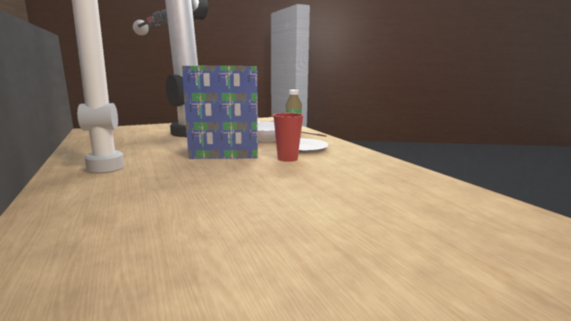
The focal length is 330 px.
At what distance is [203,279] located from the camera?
0.36 metres

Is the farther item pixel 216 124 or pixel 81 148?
pixel 81 148

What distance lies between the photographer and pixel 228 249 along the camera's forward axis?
41.9 cm

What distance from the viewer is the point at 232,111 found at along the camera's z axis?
0.80m

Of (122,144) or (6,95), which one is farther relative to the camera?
(122,144)

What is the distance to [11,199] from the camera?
0.56 m

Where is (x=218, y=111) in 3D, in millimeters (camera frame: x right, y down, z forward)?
(-161, -116, 798)

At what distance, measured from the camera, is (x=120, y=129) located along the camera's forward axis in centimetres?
119.8

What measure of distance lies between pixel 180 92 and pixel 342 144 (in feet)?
1.71

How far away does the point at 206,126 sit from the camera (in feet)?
2.65

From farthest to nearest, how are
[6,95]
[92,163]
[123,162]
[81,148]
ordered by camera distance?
[81,148] > [123,162] > [92,163] > [6,95]

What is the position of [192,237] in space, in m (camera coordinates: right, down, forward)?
(-0.124, 0.104, 0.448)

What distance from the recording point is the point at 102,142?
2.319ft

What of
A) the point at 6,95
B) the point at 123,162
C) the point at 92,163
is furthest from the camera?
the point at 123,162

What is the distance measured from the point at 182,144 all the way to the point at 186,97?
232 millimetres

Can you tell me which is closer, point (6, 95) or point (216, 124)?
point (6, 95)

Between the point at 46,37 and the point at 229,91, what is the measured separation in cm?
60.5

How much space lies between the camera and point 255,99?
31.31 inches

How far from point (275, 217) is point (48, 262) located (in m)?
0.29

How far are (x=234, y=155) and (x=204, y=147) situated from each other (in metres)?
0.07

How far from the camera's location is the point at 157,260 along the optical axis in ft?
1.30

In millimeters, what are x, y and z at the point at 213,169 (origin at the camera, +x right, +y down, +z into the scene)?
(-160, 21, 743)

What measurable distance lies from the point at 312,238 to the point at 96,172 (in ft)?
1.68
